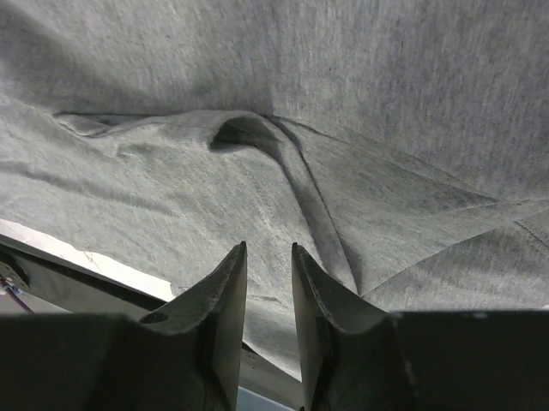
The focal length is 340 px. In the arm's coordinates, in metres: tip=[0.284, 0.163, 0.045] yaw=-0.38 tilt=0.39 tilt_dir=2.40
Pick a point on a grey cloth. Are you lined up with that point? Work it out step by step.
Grey cloth: at (371, 133)
Spot straight below the gripper: (284, 222)
Error right in the image ≈ 0.031 m
Error up in the image ≈ 0.049 m
Image right, in the arm's axes = (cos(yaw), sin(yaw)) = (cos(-0.38), sin(-0.38)) = (0.929, -0.371)
Image up, in the arm's axes = (-sin(yaw), cos(yaw)) = (0.371, 0.929)
Move = error right × image right + error up × image up = 0.031 × (0.929, -0.371) + 0.049 × (0.371, 0.929) = (0.047, 0.034) m
New position = tip + move = (0.284, 0.163) + (0.047, 0.034) = (0.331, 0.197) m
Distance to move = √(0.047² + 0.034²) = 0.058 m
Lined up (within 0.02 m)? 0.058 ≥ 0.02, so no
